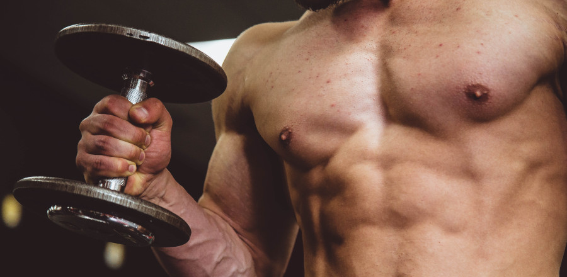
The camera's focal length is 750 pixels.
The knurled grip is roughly 0.026 m across.
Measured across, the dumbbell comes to 0.224 m.
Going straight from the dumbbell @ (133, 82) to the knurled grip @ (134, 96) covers 0.017 m.
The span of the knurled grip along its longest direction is 0.137 m.
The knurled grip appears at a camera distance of 0.832 m.
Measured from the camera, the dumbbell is 0.838 m away.
